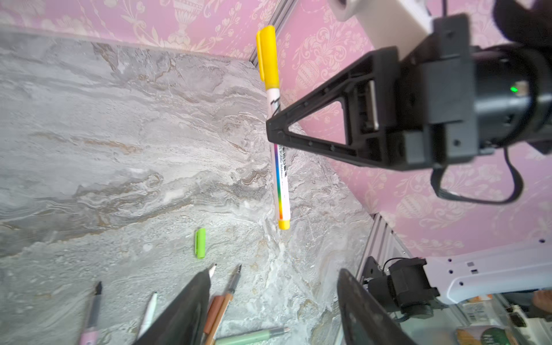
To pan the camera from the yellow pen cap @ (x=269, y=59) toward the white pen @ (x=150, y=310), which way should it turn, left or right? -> left
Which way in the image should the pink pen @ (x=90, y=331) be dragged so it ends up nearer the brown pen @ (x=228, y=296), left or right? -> right
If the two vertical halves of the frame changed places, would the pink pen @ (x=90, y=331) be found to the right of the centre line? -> yes
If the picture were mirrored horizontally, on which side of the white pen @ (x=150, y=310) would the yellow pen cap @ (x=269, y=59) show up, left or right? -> left
